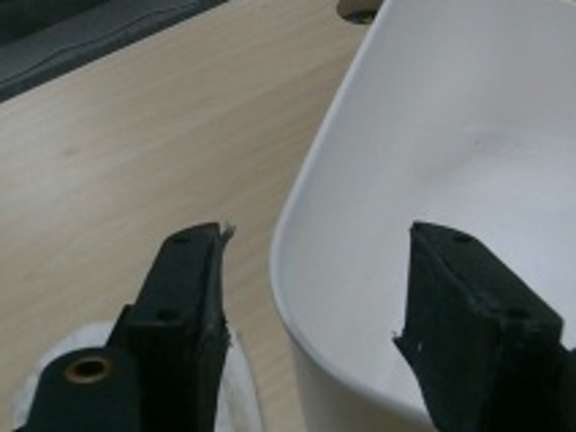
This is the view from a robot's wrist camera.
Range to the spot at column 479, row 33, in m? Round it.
0.31 meters.
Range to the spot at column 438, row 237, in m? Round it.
0.10 meters.
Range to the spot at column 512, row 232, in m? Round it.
0.30 meters.
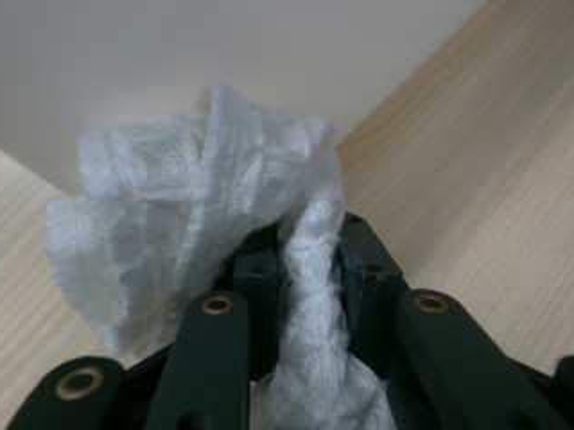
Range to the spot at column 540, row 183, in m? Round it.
0.14 meters.
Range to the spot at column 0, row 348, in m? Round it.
0.16 meters.
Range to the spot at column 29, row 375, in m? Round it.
0.15 meters.
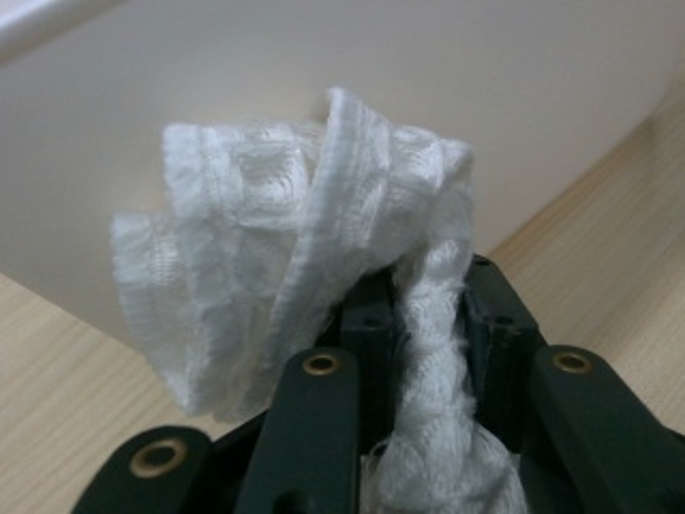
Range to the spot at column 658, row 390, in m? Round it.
0.14 meters.
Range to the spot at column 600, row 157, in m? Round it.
0.20 meters.
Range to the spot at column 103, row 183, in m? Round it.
0.08 meters.
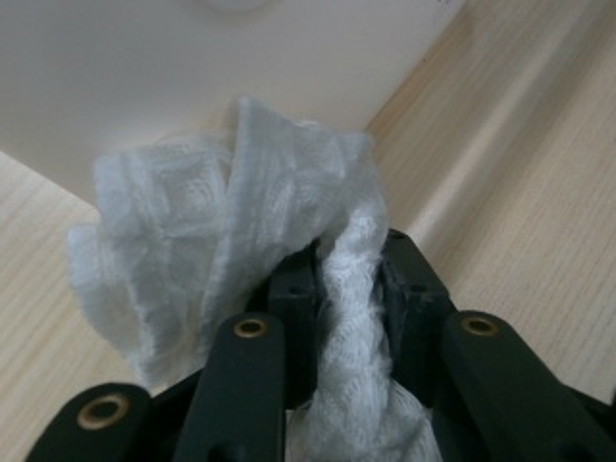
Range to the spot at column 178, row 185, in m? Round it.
0.08 meters.
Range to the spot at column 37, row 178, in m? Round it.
0.20 meters.
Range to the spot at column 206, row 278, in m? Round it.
0.08 meters.
